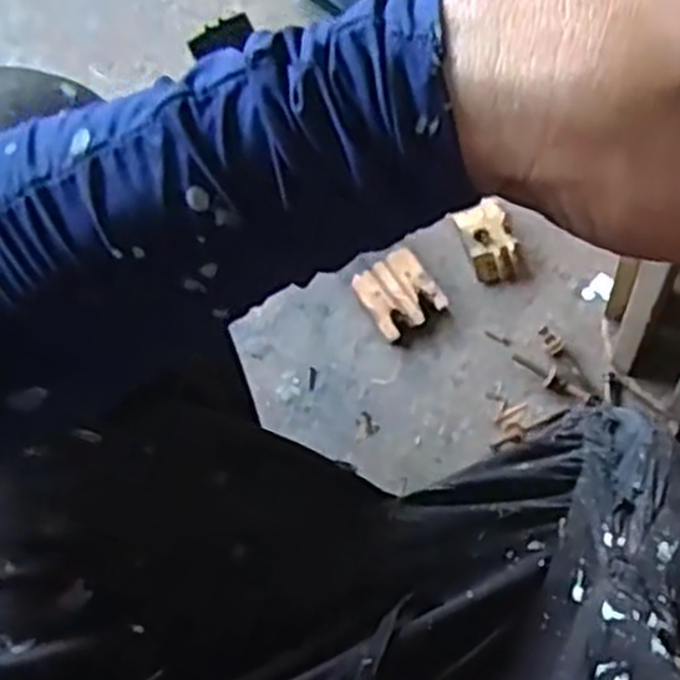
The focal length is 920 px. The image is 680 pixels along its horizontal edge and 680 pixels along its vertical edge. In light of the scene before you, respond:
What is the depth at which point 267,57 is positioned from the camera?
0.671 feet

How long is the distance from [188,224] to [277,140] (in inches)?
1.30

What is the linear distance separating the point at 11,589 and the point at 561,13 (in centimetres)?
34.1

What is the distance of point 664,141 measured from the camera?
183 millimetres

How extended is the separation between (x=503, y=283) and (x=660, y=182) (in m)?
0.702

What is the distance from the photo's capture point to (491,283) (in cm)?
88.1

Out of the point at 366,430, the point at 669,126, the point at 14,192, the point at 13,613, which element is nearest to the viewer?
the point at 669,126

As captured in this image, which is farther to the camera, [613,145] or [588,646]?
[588,646]

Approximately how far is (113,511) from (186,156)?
10.12 inches

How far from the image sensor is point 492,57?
188 millimetres

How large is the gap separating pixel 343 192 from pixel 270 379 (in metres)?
0.675

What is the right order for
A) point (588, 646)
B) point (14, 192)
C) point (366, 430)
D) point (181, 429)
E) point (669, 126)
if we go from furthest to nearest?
point (366, 430), point (588, 646), point (181, 429), point (14, 192), point (669, 126)

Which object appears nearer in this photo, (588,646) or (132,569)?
(132,569)

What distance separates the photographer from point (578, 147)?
0.613 feet

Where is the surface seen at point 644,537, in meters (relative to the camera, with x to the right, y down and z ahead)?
(0.198, 0.128, 0.565)

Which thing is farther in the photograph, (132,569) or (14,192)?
(132,569)

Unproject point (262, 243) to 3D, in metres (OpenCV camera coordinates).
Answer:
(-0.018, -0.023, 0.233)

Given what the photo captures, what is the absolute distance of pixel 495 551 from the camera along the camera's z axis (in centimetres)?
53.3

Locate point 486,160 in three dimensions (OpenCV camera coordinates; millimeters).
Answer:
(32, -38, 197)

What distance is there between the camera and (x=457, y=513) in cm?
53.7

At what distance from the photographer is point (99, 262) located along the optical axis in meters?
0.235

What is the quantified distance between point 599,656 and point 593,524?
0.089 m

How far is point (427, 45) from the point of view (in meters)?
0.191
